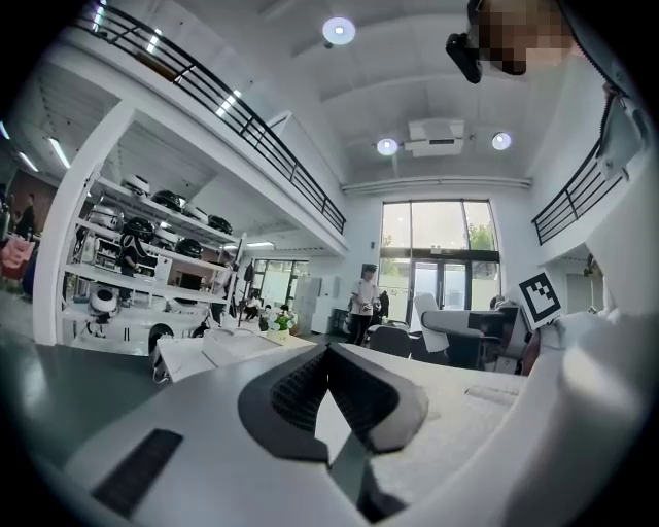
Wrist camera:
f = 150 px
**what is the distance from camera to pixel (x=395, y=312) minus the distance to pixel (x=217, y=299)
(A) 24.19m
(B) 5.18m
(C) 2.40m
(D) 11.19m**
(C)

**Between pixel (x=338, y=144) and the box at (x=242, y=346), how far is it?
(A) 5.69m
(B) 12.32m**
(A)

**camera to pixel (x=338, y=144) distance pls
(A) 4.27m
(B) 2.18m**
(A)

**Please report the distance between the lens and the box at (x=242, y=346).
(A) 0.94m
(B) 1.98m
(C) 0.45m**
(C)

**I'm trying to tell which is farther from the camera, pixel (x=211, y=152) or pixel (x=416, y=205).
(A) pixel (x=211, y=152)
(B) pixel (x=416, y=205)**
(B)

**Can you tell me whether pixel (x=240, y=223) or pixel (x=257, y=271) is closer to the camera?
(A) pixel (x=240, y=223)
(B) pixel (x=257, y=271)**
(A)

